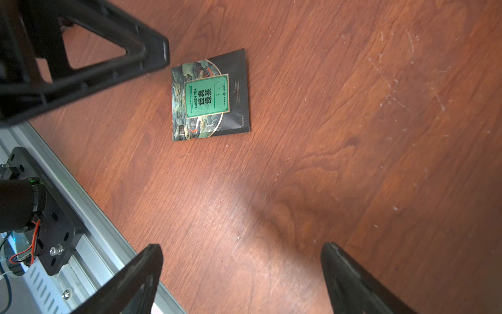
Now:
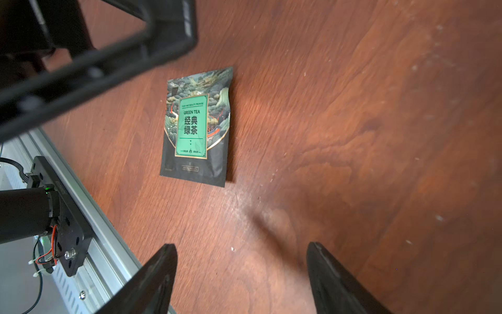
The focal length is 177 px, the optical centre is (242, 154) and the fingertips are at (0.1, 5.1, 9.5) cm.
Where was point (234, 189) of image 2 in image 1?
[242, 187]
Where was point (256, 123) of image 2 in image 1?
[265, 132]
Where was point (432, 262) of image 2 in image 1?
[390, 240]
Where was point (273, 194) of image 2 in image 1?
[277, 191]
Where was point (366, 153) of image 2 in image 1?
[348, 162]
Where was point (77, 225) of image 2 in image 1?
[67, 220]
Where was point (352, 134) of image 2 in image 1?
[339, 147]
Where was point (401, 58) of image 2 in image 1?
[372, 97]
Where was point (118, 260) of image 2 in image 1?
[114, 255]
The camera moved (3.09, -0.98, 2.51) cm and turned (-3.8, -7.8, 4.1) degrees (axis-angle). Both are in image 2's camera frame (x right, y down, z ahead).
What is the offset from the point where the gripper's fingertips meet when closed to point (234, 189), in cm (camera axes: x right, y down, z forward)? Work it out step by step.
Match in image 1: (242, 187)
Lens distortion: small
Corrected for the turn = (242, 187) rotated by (3.8, 7.8, -4.1) degrees = (268, 174)
Parallax in x = 268 - 234 = 34 px
Pixels from centre = 268 - 242 = 26 px
Depth = (focal length * move right - pixels from centre * move ahead) / parallax = (177 * 3.09 - 26 * 2.51) / 34 = (546.93 - 65.26) / 34 = 481.67 / 34 = 14.2 cm
Right of the camera = (x - centre x) * depth / focal length = (234 - 242) * 14.2 / 177 = -0.6 cm
Down from the camera = (y - centre y) * depth / focal length = (189 - 154) * 14.2 / 177 = 2.8 cm
Offset = (right, down, depth) - fingertips = (-0.6, 2.8, 14.2) - (0.1, 5.1, 9.5) = (-0.7, -2.3, 4.7) cm
Between the fingers? no
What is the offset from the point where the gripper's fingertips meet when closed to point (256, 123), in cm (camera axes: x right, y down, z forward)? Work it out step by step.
Match in image 1: (265, 132)
Lens distortion: small
Corrected for the turn = (265, 132) rotated by (3.8, 7.8, -4.1) degrees = (288, 117)
Parallax in x = 288 - 256 = 32 px
Pixels from centre = 288 - 242 = 46 px
Depth = (focal length * move right - pixels from centre * move ahead) / parallax = (177 * 3.09 - 46 * 2.51) / 32 = (546.93 - 115.46) / 32 = 431.47 / 32 = 13.5 cm
Right of the camera: about 1.1 cm
Down from the camera: about -2.2 cm
Offset = (right, down, depth) - fingertips = (1.1, -2.2, 13.5) - (0.1, 5.1, 9.5) = (1.0, -7.3, 4.0) cm
Between the fingers? no
